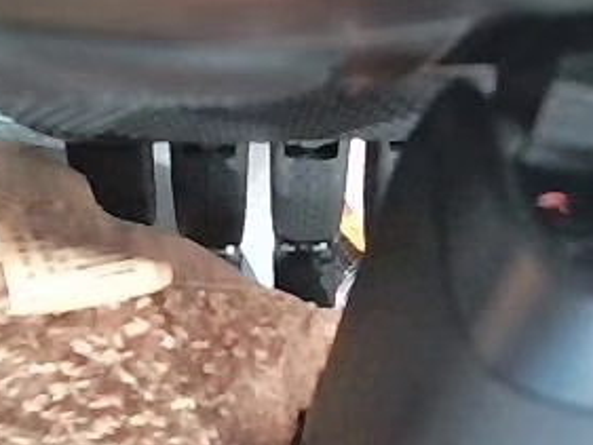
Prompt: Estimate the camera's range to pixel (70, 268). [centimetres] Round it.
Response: 9 centimetres

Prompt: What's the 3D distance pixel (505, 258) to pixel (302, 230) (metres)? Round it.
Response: 0.10 metres

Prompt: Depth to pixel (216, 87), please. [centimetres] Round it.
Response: 8 centimetres

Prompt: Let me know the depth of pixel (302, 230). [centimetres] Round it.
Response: 16 centimetres

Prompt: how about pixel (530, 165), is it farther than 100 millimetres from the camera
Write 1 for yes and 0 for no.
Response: 0

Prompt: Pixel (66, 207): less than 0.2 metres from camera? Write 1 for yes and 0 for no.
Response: 1

